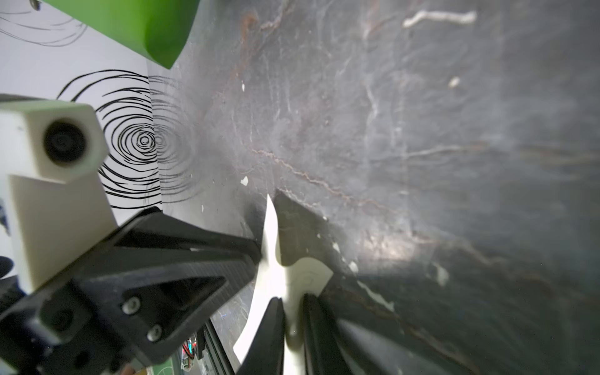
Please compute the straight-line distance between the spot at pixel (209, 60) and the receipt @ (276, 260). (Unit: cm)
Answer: approximately 15 centimetres
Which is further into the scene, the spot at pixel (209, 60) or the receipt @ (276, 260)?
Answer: the spot at pixel (209, 60)
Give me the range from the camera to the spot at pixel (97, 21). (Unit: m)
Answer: approximately 0.10 metres
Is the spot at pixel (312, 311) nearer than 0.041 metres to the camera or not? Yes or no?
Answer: no
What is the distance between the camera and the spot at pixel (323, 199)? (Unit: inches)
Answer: approximately 3 inches
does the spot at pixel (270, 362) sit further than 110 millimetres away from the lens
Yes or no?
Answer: no
